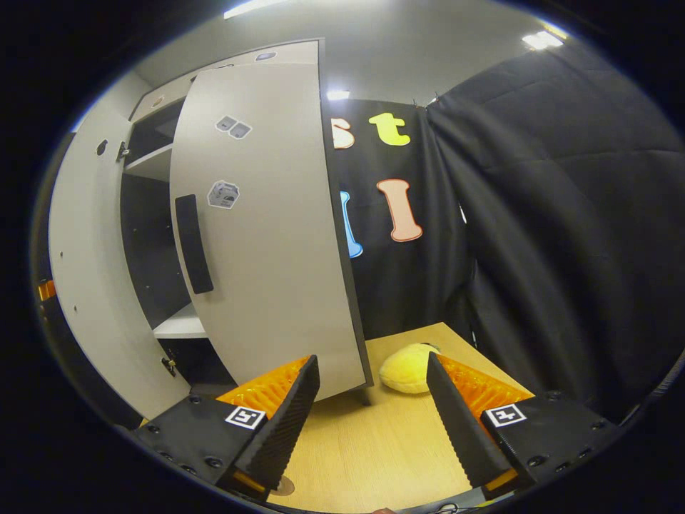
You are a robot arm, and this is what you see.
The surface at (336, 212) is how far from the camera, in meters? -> The depth is 0.354 m.
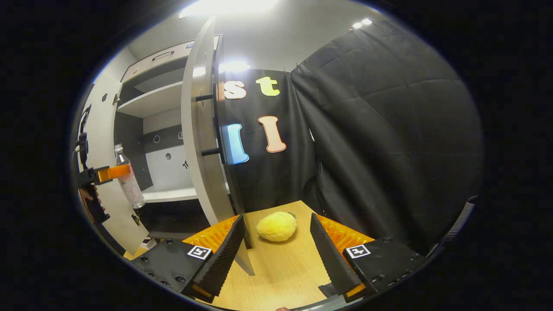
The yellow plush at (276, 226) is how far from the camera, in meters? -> The depth is 0.511 m.
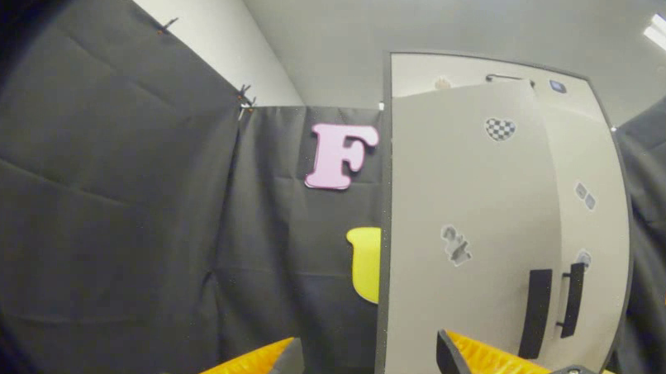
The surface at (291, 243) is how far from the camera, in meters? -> The depth is 0.847 m.
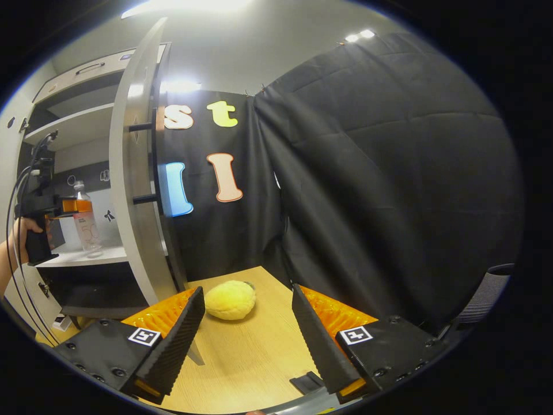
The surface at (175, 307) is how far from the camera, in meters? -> The depth is 0.093 m.
